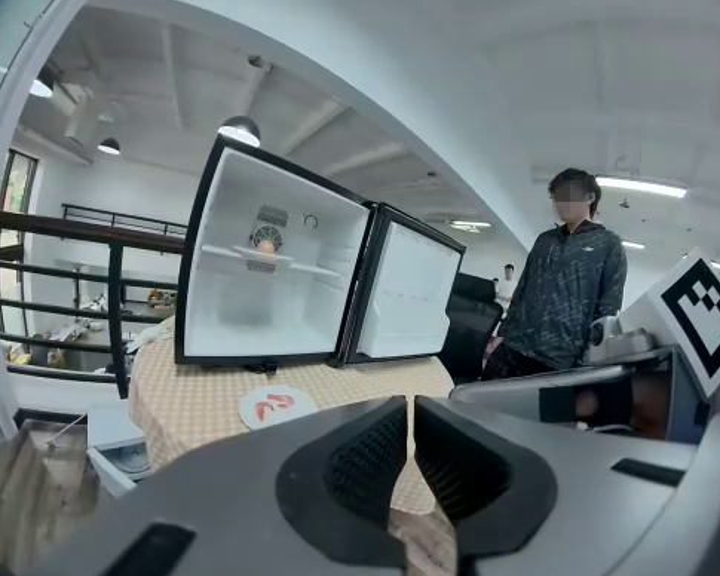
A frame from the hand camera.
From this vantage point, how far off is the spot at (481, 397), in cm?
11

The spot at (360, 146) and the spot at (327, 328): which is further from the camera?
spot at (360, 146)

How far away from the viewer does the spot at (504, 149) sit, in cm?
246

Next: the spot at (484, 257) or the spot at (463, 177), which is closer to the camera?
spot at (463, 177)

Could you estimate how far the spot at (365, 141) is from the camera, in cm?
375

